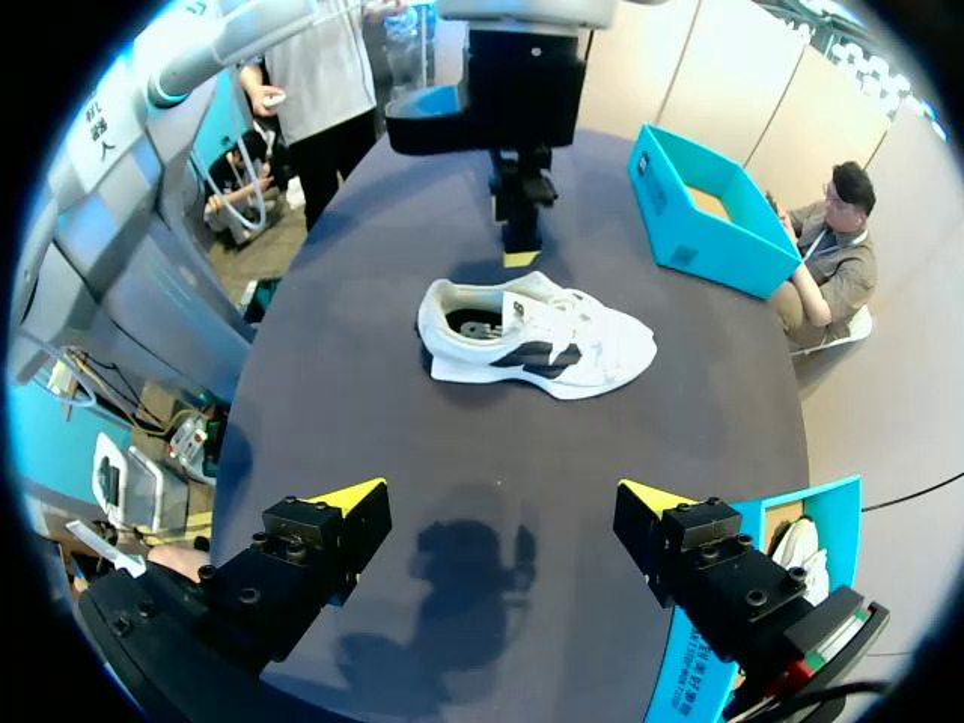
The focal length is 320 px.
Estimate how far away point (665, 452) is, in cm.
36.6
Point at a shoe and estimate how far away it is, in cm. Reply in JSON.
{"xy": [530, 330], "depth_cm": 30.2}
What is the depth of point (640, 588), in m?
0.294
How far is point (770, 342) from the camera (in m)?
0.460
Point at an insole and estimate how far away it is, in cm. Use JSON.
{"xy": [479, 324], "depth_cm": 36.9}
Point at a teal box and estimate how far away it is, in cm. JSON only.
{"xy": [744, 252], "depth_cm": 41.1}
